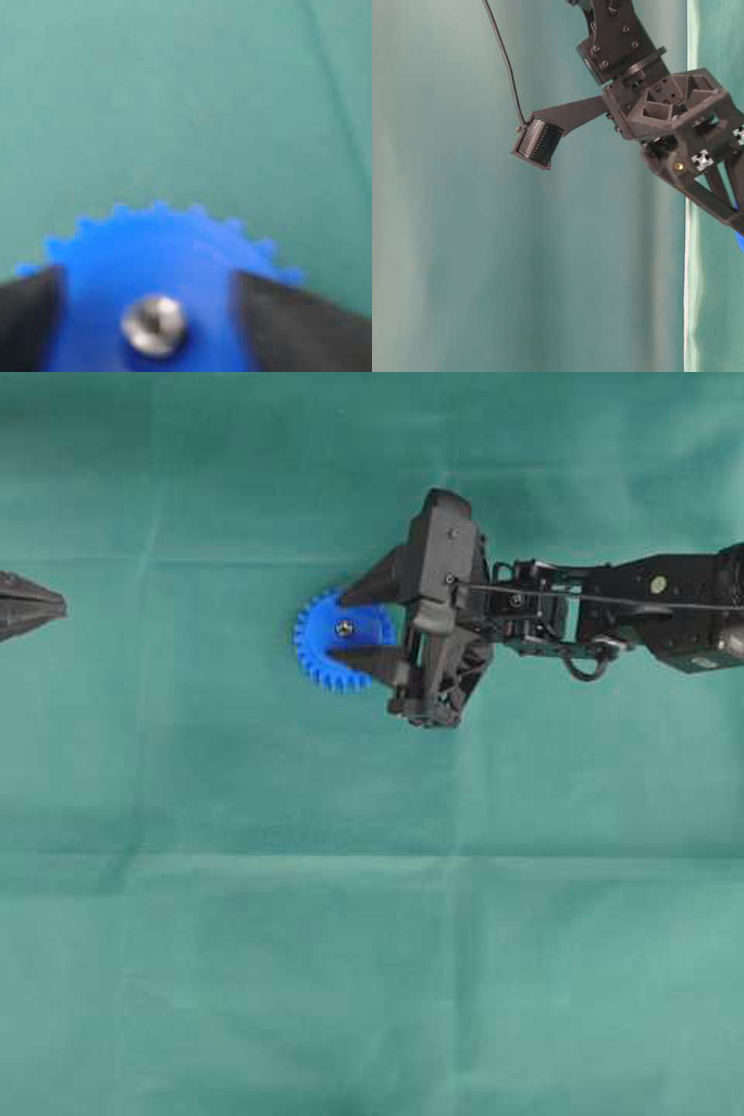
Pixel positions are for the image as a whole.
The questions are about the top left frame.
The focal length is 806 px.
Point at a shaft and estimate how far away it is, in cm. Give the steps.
Pixel: (154, 324)
Endpoints: (122, 326), (185, 326)
Span in pixels = 185 - 122 = 63 px
Actual span ≈ 1.3 cm
Distance = focal length · actual span / span in pixels = 806 · 1.3 / 63 = 16.6 cm
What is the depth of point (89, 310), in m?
0.17
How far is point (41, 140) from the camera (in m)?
0.24
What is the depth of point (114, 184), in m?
0.23
